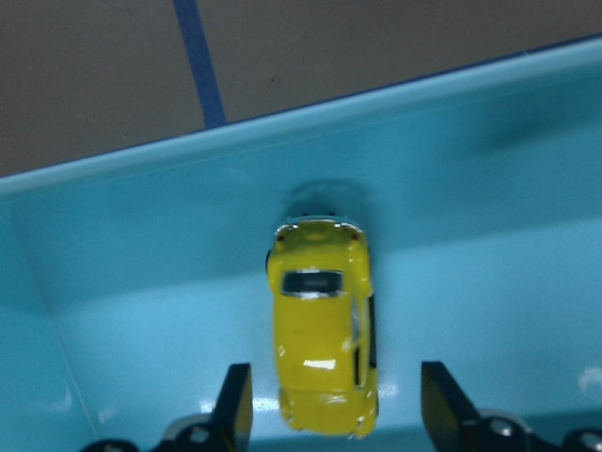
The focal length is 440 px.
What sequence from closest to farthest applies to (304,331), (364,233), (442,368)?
(442,368)
(304,331)
(364,233)

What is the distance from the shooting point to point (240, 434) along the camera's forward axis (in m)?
0.123

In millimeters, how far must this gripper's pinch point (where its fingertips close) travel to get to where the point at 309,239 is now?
56

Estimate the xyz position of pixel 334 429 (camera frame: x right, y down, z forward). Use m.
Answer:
(0.014, 0.090, 0.194)

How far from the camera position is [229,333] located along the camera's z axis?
22.9cm

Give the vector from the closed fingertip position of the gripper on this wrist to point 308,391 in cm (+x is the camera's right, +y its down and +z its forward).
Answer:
(-0.9, 1.4, 2.9)

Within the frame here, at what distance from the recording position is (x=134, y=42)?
0.201 m

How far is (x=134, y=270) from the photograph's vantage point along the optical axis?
225mm

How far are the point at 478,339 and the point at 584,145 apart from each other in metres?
0.099

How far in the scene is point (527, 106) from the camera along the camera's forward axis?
7.15 inches

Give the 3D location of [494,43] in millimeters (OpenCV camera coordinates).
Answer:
(79, -75, 180)

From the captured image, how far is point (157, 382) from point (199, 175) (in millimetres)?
122

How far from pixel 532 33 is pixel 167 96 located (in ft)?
0.526

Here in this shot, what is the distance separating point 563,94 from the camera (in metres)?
0.179

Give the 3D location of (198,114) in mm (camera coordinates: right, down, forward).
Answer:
(-49, -52, 204)

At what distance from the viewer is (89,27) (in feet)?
0.663

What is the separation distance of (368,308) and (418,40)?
4.59 inches

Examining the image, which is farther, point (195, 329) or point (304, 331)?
point (195, 329)

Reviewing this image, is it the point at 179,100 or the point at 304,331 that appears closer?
the point at 304,331

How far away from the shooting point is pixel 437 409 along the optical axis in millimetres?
130

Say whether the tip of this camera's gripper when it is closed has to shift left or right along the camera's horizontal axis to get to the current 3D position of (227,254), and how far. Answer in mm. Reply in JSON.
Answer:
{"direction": "left", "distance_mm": 49}

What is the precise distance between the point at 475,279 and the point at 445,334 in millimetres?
32

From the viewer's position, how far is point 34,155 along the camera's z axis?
0.728ft

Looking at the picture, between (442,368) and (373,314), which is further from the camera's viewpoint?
(373,314)

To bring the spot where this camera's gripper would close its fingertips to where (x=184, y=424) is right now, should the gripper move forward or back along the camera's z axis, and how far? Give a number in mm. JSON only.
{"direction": "back", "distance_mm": 46}

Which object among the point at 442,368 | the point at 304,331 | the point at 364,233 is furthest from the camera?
the point at 364,233

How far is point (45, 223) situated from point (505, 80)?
0.735ft
